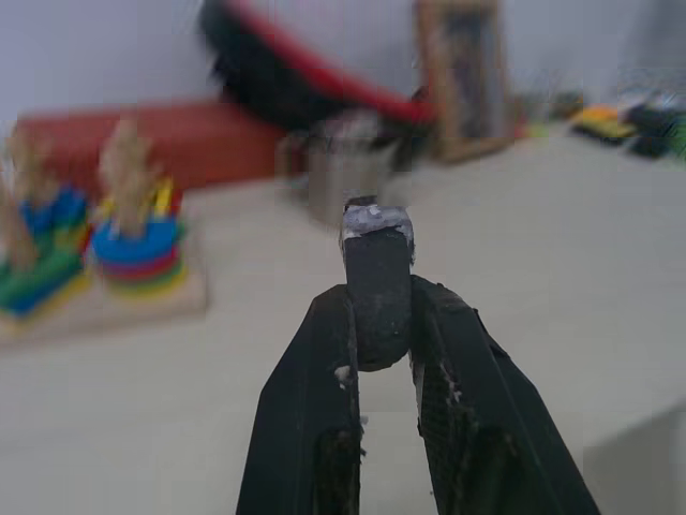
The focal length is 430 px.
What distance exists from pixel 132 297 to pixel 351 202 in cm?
22.3

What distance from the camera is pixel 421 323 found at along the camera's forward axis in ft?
0.275

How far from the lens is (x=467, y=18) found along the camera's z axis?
498 millimetres

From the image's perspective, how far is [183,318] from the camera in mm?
277

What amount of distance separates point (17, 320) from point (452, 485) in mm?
281

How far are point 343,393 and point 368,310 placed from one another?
0.027m

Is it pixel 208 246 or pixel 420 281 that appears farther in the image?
pixel 208 246

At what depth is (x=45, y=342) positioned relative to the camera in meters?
0.251

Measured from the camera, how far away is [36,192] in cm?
29.8

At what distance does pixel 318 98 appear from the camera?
1.179ft

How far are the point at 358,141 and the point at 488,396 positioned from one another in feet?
1.037

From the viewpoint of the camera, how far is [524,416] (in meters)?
0.062

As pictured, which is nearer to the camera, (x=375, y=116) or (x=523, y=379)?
(x=523, y=379)

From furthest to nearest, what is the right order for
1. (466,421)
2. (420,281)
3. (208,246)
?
1. (208,246)
2. (420,281)
3. (466,421)

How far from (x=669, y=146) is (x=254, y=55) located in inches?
21.68

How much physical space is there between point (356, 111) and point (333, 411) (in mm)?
348

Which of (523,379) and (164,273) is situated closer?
(523,379)

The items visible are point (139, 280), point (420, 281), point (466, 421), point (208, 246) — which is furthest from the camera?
point (208, 246)

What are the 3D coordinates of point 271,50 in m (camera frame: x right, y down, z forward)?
(-0.059, -0.171, 0.344)

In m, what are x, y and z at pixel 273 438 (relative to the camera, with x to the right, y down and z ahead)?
(-0.010, 0.026, 0.060)

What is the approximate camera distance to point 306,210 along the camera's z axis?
415mm

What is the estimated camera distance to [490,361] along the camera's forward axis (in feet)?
0.224

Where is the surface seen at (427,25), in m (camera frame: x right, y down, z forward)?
(0.092, -0.258, 0.461)
